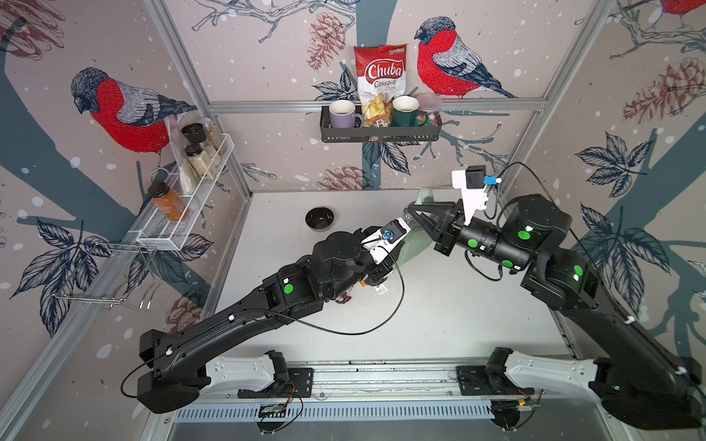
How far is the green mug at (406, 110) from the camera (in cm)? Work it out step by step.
Opposite edges: (391, 110), (421, 110)
Actual size ≈ 9.7 cm
Size in the image = 421 − 391 = 30 px
Focal length ≈ 270 px
Depth = focal length × actual size ÷ size in the image = 270 × 9.7 ÷ 30 = 87.3 cm
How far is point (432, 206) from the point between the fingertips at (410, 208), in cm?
4.5
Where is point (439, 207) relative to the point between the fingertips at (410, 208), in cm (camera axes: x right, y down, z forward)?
4.5, 0.0, -3.7
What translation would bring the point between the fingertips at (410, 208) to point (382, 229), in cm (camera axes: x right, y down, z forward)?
-5.6, 3.8, -4.3
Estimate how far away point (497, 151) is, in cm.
116.9
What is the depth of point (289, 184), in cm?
125.8
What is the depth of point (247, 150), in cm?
109.8
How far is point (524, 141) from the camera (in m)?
1.061
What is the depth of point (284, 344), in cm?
81.5
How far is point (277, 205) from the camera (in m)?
1.204
